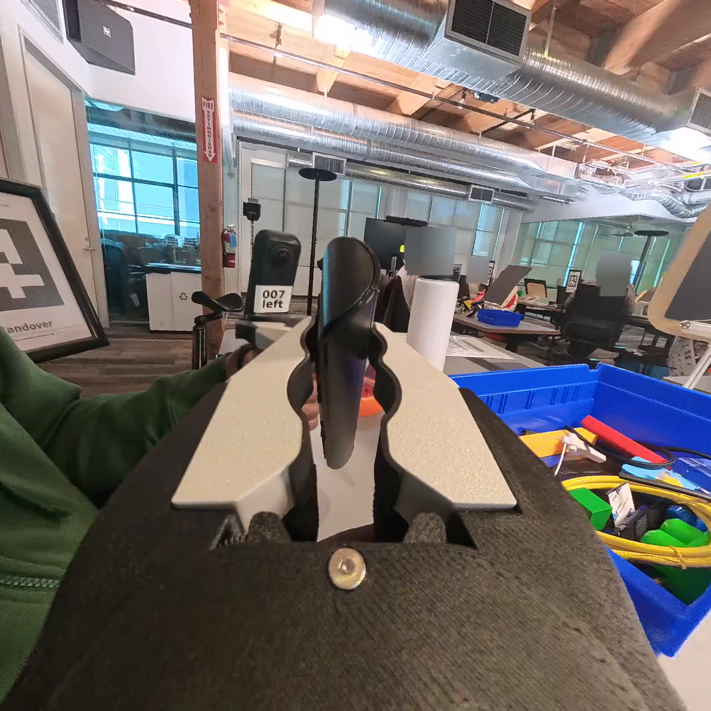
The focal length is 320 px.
Looking through the camera, pixel (2, 10) is about 1.99 m away.
From the lens, pixel (326, 108) is about 4.19 m away.
Depth-wise, of pixel (288, 263) and pixel (354, 114), the nearer is pixel (288, 263).
From the viewpoint of this photo, pixel (304, 100) is 4.07 m away.
The distance from the camera to pixel (326, 529) is 0.26 m.
The range from the camera to pixel (606, 1) is 2.79 m.
